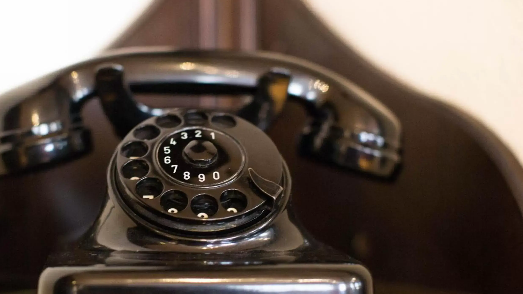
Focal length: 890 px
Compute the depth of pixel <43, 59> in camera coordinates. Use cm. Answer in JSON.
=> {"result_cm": 58.9}
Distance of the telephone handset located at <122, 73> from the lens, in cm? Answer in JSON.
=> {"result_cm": 48.6}
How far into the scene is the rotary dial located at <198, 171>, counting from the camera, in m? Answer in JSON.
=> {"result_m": 0.422}
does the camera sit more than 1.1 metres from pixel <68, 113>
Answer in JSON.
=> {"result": false}
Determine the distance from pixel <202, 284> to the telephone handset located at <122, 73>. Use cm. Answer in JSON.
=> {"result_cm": 16.7}
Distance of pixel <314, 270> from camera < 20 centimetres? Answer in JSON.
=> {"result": false}
